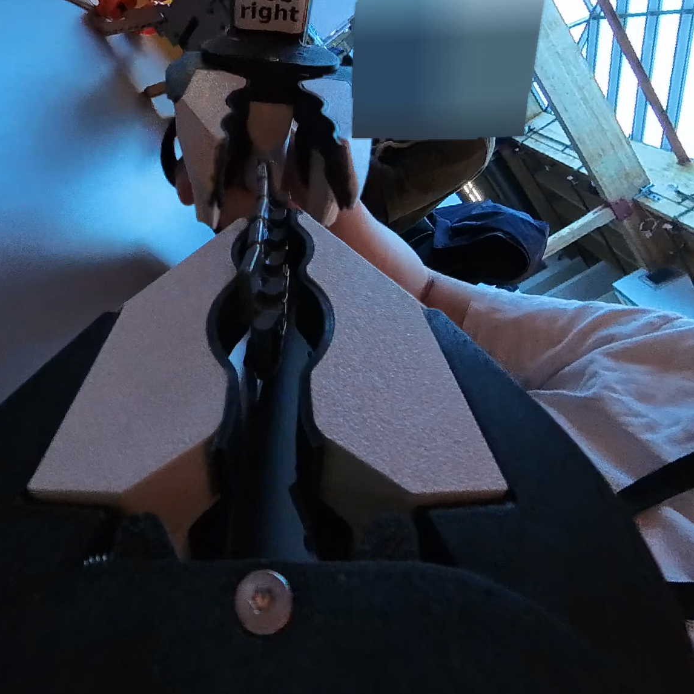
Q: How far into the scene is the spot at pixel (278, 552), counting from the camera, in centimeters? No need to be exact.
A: Roughly 20 cm.
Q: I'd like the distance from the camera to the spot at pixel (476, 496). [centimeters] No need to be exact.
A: Somewhere near 7 cm.
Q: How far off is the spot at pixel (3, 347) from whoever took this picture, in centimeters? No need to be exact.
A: The camera is 15 cm from the spot at pixel (3, 347).
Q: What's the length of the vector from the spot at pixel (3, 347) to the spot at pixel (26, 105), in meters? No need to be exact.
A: Close to 0.15 m.
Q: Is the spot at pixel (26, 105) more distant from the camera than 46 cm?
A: No
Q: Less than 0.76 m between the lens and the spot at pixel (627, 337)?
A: Yes
